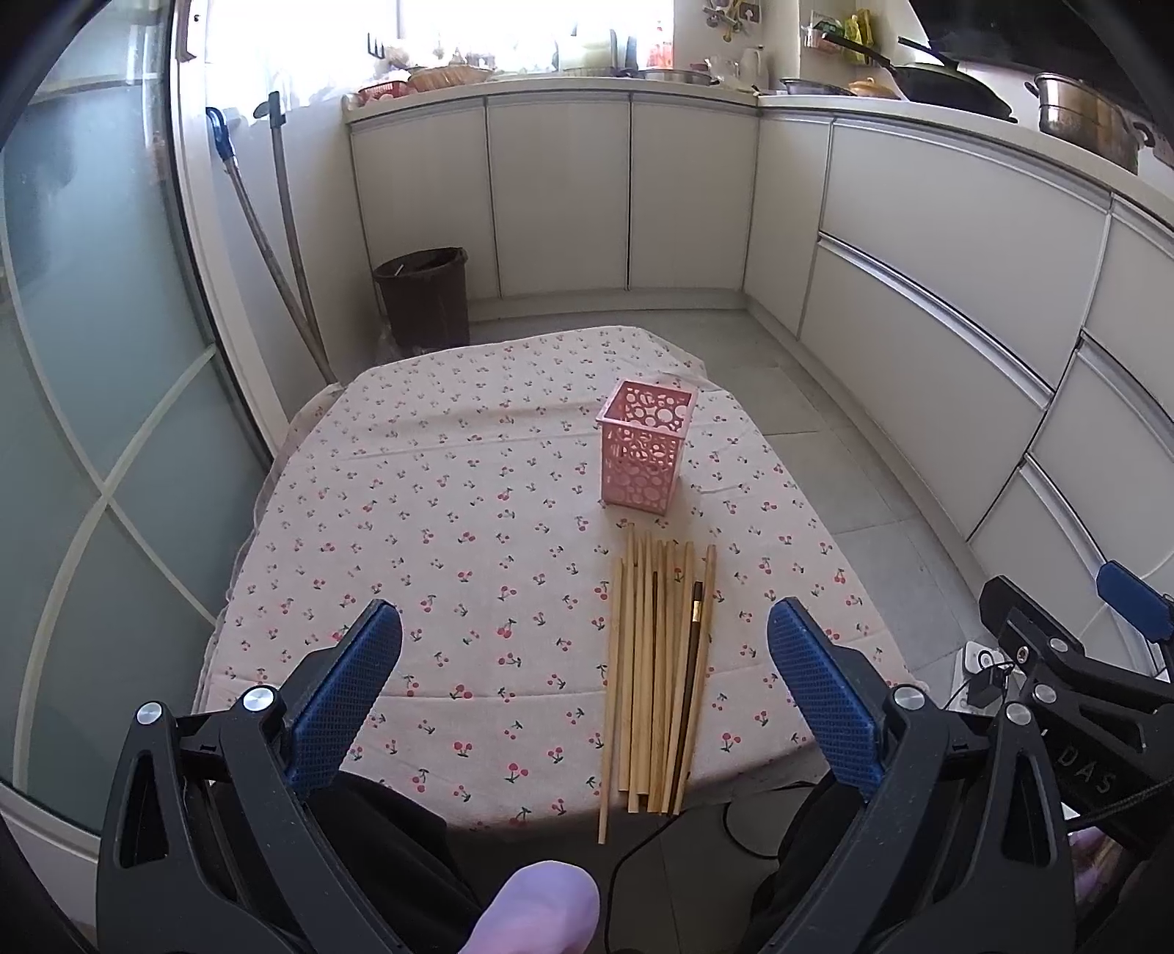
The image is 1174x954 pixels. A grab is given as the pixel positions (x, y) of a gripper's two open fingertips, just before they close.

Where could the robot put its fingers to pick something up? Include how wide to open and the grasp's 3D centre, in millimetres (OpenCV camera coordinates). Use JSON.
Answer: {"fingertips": [[592, 437], [690, 453]], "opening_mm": 90, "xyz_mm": [49, -31, 404]}

